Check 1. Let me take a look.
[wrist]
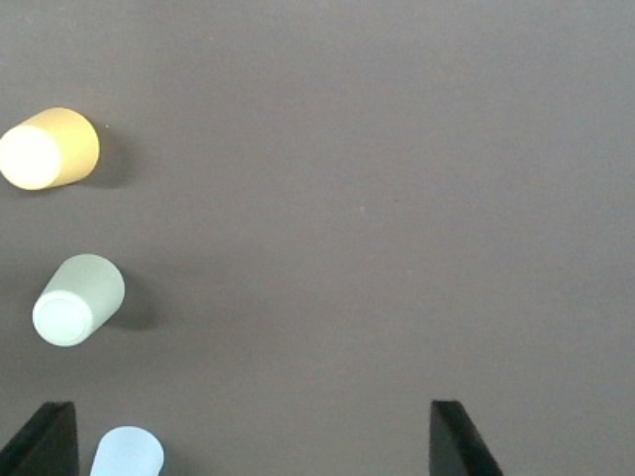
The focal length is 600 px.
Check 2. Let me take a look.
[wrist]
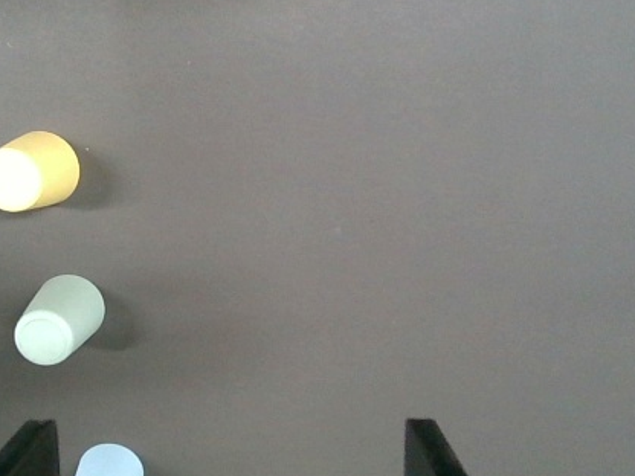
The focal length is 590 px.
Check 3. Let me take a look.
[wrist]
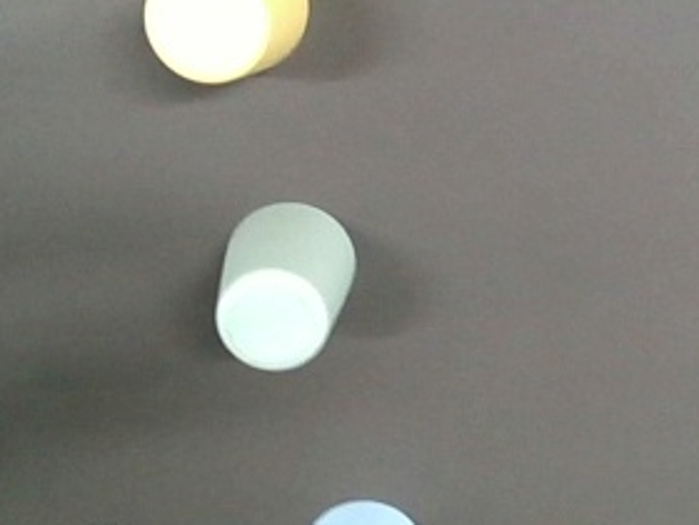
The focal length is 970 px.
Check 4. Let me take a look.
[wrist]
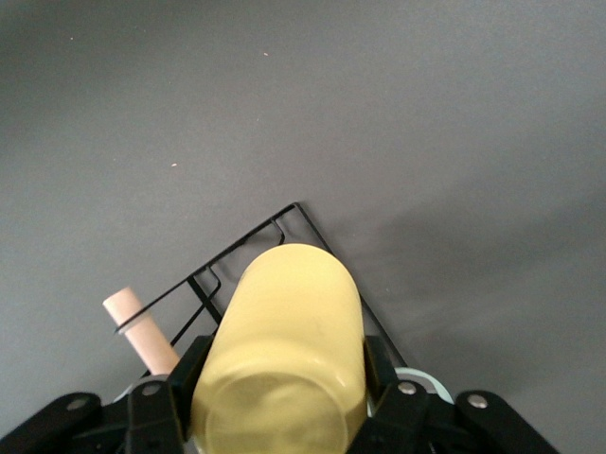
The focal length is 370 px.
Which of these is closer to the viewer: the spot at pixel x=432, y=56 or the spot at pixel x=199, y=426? The spot at pixel x=199, y=426.
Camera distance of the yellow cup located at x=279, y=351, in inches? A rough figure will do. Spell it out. Four inches.
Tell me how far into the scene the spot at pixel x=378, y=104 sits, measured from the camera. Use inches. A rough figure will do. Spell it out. Twelve inches.
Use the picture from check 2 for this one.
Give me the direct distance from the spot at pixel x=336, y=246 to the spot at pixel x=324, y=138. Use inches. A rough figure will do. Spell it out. Five inches.
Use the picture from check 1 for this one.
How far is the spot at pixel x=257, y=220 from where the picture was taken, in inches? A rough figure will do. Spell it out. Twenty-five inches.
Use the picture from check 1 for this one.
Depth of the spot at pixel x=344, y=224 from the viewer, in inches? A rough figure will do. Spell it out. Twenty-five inches.
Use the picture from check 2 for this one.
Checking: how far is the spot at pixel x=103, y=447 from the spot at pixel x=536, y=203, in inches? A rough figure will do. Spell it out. Twenty-two inches.
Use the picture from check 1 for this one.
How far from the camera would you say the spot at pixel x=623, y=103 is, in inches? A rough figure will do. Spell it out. Twenty-four inches.
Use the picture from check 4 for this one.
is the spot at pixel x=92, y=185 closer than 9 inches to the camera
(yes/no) No.
